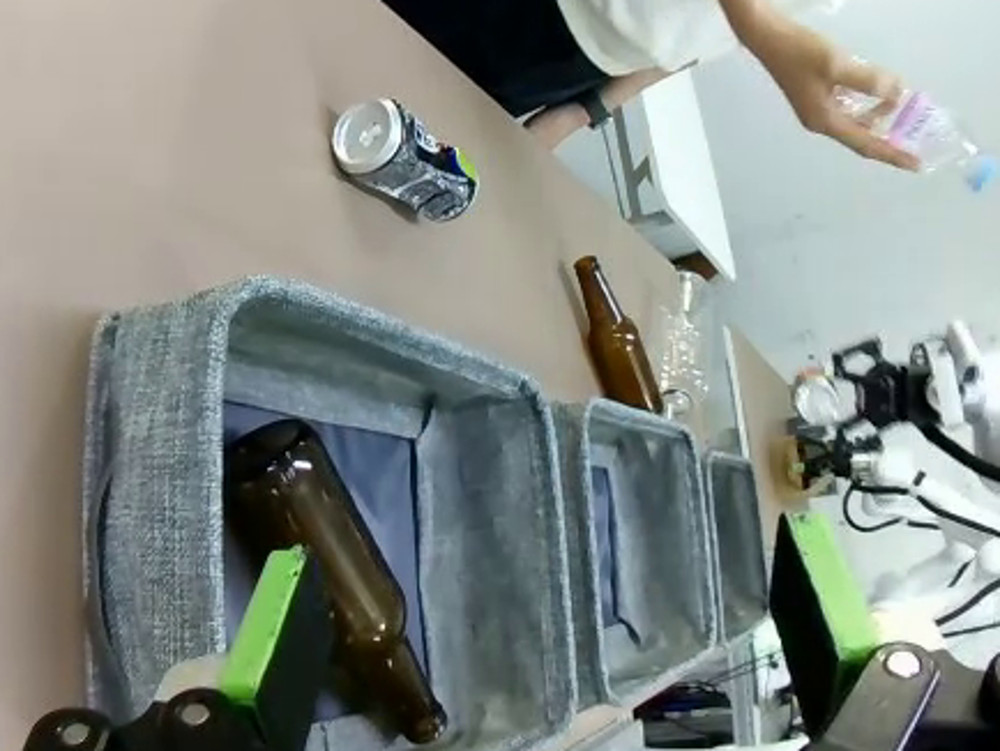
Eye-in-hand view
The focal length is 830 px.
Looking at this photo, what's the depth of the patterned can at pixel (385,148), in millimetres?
502

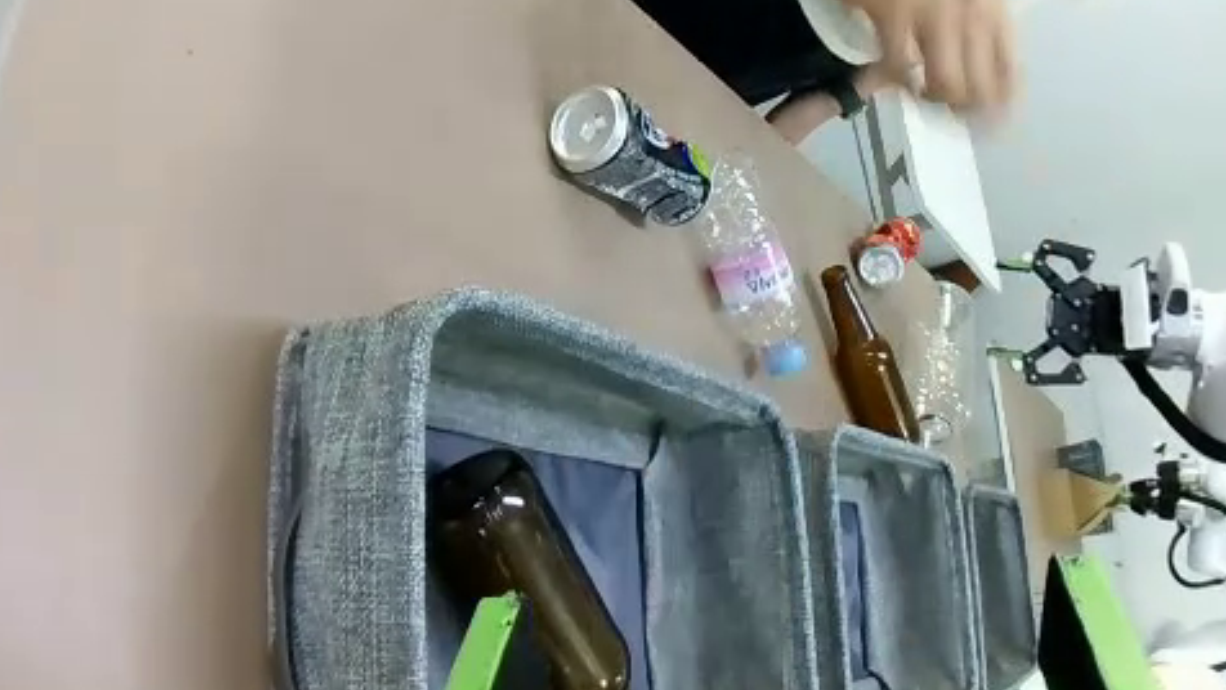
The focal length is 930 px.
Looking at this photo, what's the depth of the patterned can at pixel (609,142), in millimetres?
499

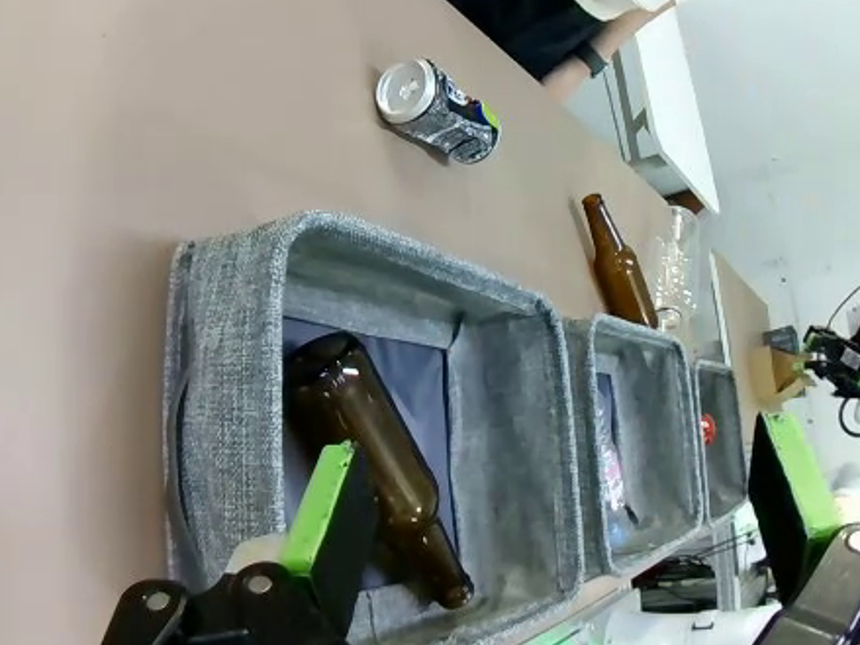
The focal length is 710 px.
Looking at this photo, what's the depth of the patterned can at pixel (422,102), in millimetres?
501

